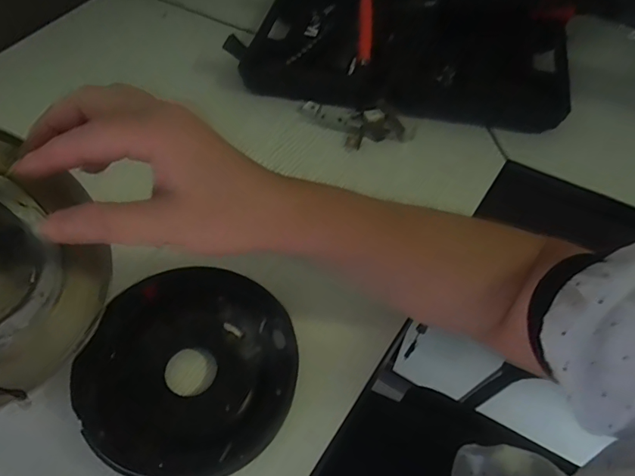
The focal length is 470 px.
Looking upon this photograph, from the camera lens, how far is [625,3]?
21.95 inches

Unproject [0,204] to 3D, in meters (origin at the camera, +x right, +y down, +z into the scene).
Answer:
(-0.170, -0.018, 0.240)

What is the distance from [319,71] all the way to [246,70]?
7.8cm

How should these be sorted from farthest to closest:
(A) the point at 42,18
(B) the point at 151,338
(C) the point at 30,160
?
(A) the point at 42,18 → (B) the point at 151,338 → (C) the point at 30,160

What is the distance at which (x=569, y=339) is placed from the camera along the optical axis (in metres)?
0.257

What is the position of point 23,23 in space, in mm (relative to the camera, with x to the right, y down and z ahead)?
(-487, -351, 769)

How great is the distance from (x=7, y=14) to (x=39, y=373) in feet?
2.471

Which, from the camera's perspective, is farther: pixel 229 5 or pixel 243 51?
pixel 229 5

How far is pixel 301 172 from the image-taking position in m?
0.519

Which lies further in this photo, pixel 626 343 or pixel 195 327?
pixel 195 327

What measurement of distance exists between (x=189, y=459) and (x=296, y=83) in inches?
15.24

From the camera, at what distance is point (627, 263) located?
0.261 m

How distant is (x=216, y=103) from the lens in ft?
1.756

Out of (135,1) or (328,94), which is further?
(135,1)

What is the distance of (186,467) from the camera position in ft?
0.955

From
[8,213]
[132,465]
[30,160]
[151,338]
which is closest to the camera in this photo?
[30,160]

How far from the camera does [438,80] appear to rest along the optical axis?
0.529m

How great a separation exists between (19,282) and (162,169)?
10.6 cm

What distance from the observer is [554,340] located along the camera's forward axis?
10.43 inches

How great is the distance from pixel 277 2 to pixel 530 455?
0.609 m

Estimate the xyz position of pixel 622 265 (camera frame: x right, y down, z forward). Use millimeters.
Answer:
(161, 16, 261)

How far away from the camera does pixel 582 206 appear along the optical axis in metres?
0.463

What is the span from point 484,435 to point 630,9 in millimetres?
523
